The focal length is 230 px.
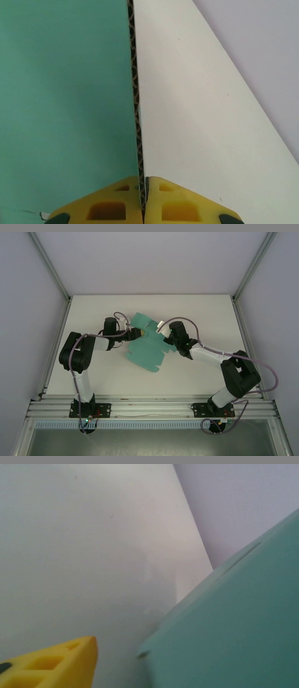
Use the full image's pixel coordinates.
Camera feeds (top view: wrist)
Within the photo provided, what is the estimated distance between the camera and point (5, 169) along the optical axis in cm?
11.7

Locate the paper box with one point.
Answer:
[43, 80]

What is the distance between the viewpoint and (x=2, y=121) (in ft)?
0.38

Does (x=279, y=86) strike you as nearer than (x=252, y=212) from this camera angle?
No

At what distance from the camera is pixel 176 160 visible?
28.3 centimetres

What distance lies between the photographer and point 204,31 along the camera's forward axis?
1.369 feet

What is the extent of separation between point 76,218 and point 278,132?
514mm

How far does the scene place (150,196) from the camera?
0.247ft

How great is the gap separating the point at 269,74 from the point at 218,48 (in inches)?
4.21

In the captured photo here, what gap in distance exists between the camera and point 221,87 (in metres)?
0.40

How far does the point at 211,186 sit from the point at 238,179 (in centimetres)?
6.4

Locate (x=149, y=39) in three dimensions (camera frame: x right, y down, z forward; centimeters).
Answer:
(-0.1, -10.1, 31.8)

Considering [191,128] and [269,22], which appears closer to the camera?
[191,128]

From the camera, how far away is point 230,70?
435 mm

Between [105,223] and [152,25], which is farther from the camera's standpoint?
[152,25]

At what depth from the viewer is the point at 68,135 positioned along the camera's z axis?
0.11 m

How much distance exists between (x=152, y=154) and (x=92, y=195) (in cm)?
19.0

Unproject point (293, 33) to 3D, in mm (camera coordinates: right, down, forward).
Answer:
(234, -129, 374)
